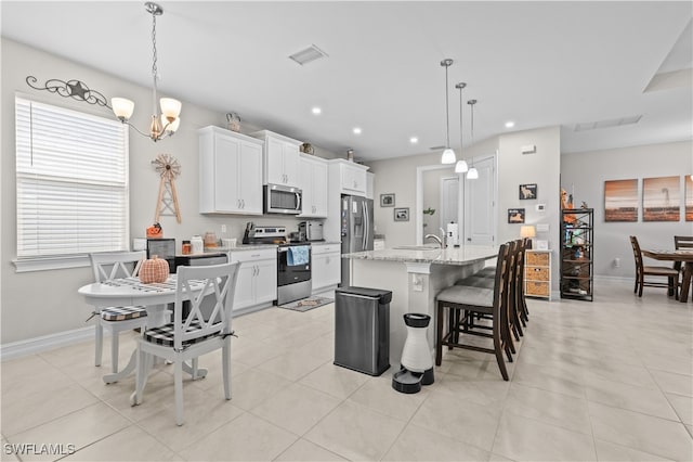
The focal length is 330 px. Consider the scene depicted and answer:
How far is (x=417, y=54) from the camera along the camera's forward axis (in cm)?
303

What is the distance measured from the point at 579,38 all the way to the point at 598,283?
17.9ft

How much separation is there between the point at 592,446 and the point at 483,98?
12.0 feet

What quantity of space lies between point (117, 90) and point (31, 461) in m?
3.36

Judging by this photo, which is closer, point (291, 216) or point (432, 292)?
point (432, 292)

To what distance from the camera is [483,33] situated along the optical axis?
270 centimetres

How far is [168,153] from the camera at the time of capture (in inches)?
154

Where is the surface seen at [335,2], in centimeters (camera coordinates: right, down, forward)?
(-8, -164, 235)

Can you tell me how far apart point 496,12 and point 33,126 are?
4.04m

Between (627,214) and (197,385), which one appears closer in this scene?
(197,385)

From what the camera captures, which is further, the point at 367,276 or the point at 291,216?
the point at 291,216

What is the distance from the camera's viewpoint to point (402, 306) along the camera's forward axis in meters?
2.66

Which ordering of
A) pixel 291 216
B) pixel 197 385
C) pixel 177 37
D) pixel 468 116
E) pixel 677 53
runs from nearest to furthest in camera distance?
pixel 197 385 < pixel 177 37 < pixel 677 53 < pixel 468 116 < pixel 291 216

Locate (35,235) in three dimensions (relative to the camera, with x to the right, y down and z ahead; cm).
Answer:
(-282, 4, 295)

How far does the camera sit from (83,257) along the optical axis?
10.6 ft

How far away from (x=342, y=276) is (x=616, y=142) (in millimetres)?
5851

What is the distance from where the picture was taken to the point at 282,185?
5000 mm

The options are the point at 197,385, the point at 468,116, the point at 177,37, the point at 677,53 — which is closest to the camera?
the point at 197,385

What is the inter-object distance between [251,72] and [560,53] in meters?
2.98

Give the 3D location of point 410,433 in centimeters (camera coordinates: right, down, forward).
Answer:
(35, 110, 177)

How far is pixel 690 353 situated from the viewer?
9.55ft

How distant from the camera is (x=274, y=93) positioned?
3906 mm

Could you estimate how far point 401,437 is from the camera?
1.74 metres
